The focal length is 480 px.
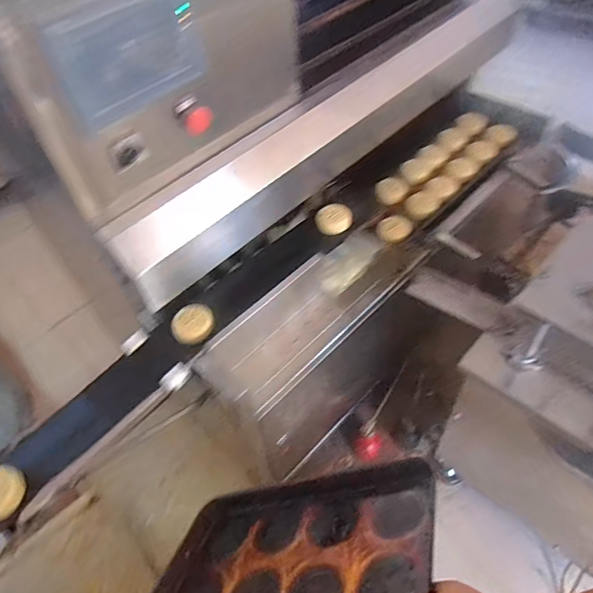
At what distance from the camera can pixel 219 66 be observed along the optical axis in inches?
33.43

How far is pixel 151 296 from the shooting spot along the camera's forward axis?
0.82 m

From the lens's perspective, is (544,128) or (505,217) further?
(505,217)

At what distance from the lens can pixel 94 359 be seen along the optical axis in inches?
63.42

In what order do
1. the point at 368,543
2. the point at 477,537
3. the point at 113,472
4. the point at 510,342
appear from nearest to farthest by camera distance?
the point at 368,543 < the point at 510,342 < the point at 477,537 < the point at 113,472

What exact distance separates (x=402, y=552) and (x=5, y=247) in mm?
2042

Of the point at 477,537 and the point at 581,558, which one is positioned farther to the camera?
the point at 477,537

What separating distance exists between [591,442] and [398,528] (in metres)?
0.51

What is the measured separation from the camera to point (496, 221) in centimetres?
160.3

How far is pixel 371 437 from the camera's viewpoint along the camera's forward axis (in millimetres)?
1441

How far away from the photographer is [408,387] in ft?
4.76

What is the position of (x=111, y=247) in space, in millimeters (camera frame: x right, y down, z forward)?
(-303, -80, 779)

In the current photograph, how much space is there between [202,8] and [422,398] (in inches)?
45.57

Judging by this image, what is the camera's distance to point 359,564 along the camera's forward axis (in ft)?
1.79

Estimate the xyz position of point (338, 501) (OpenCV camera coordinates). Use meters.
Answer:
(0.057, 0.281, 0.644)

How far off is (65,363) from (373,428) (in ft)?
3.52

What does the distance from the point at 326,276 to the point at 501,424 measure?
21.59 inches

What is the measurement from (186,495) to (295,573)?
0.92 meters

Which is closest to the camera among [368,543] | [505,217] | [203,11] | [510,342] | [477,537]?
[368,543]

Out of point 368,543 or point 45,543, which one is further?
point 45,543

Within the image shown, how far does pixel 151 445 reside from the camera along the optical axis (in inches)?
57.87

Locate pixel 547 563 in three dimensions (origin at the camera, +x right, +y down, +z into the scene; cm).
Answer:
(63.5, 67.7, 119.5)

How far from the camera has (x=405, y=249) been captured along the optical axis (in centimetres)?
110.3
